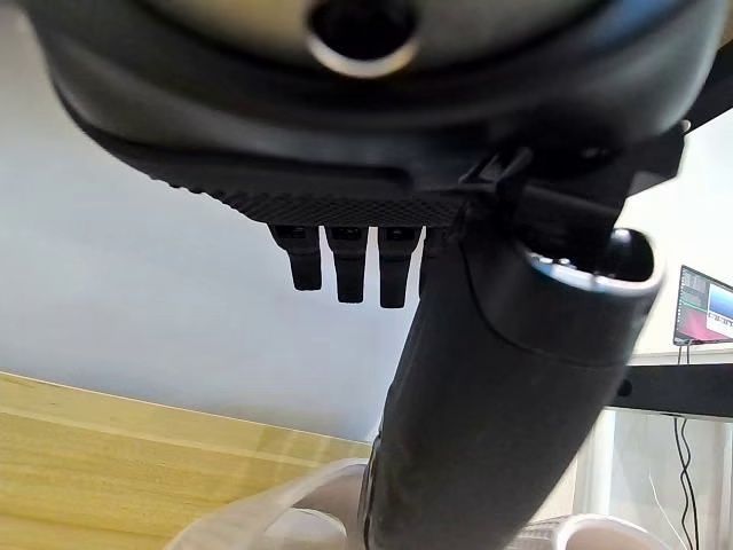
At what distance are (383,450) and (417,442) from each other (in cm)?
1.6

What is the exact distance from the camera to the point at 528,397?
6.1cm

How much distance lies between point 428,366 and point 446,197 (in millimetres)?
33

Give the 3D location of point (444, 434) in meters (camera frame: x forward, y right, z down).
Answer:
(0.070, 0.012, 0.030)

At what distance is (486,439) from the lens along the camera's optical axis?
0.07 meters

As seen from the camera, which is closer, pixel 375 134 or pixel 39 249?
pixel 375 134

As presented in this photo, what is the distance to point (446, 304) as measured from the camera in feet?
0.20

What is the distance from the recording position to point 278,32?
44 mm

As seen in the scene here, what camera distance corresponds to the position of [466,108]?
4.9 cm

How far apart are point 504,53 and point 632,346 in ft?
0.17

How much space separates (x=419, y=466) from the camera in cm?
7.8

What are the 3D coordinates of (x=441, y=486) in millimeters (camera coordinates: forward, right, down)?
(77, 13, 44)

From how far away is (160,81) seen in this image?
0.160 ft

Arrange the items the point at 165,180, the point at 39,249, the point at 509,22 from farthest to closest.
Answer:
the point at 39,249 > the point at 165,180 > the point at 509,22

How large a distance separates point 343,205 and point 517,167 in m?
0.04

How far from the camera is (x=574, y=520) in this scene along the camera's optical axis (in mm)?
161

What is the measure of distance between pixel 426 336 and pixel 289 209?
4.5 cm

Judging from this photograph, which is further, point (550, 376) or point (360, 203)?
point (360, 203)

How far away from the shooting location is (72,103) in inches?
2.09

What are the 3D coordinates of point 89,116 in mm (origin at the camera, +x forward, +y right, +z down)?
(54, -46, -27)

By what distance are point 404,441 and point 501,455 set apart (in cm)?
2.1

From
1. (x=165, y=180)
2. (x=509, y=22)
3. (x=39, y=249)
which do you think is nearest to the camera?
(x=509, y=22)

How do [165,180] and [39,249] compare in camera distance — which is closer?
[165,180]
